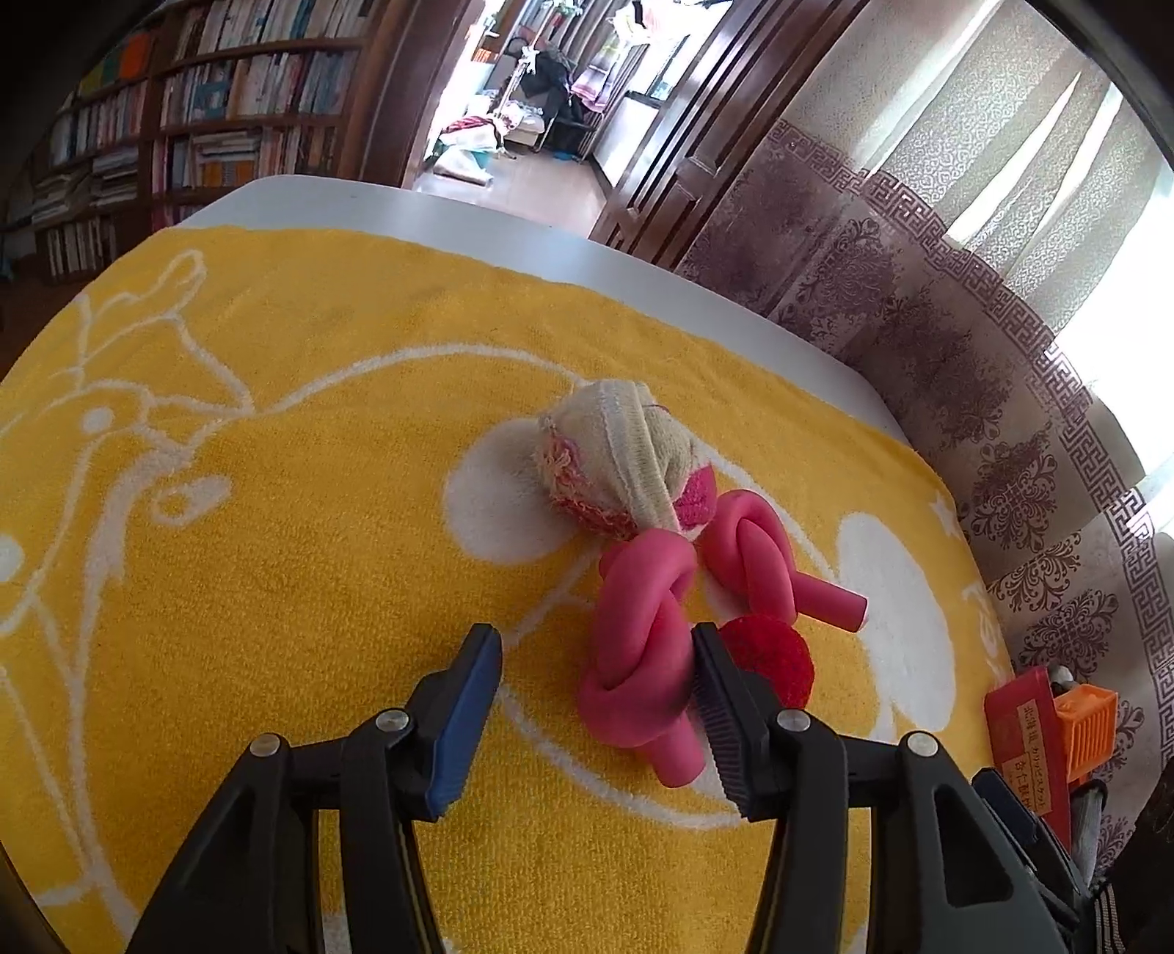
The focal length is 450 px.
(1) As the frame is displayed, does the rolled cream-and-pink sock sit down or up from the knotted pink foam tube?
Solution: Up
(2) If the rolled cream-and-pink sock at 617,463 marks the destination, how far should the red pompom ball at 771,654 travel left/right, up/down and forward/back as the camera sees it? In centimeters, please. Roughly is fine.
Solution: Left 5 centimetres / up 6 centimetres / forward 1 centimetre
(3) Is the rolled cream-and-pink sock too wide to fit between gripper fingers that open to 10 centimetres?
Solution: No
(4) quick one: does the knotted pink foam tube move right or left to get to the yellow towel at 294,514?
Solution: Left
